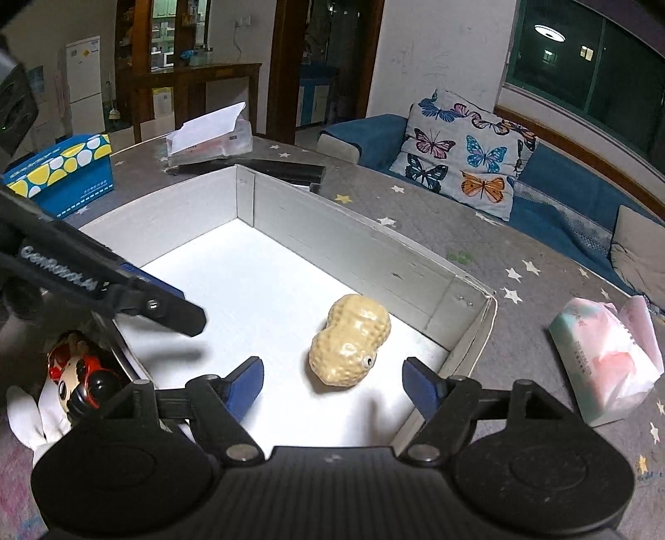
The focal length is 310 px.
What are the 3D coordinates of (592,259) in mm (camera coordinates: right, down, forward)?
(1316, -143, 1141)

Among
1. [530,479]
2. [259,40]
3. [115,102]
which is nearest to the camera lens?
[530,479]

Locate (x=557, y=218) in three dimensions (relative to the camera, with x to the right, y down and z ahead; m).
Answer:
(1.194, -0.367, 1.292)

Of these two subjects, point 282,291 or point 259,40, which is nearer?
point 282,291

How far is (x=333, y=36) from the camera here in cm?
290.2

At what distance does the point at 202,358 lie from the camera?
20.7cm

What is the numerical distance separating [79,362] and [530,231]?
59.54 inches

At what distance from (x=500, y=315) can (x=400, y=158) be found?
1.296m

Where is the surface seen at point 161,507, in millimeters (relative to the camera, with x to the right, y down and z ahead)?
(-29, 37, 36)

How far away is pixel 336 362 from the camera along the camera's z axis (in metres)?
0.185

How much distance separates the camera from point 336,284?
28.0 cm

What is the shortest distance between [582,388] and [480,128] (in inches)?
57.06

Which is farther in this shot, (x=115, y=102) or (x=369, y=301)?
(x=115, y=102)

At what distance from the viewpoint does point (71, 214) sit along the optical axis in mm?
335

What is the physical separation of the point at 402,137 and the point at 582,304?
4.852ft

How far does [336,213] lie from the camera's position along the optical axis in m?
0.247

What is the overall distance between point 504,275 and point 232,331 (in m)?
0.312

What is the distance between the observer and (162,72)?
1629 millimetres

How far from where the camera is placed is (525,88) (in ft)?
5.303

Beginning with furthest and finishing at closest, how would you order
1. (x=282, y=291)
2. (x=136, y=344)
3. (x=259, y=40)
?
(x=259, y=40) → (x=282, y=291) → (x=136, y=344)

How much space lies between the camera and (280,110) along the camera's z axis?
223.7 centimetres

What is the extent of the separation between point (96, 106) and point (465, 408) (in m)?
4.575

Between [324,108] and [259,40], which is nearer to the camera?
[259,40]
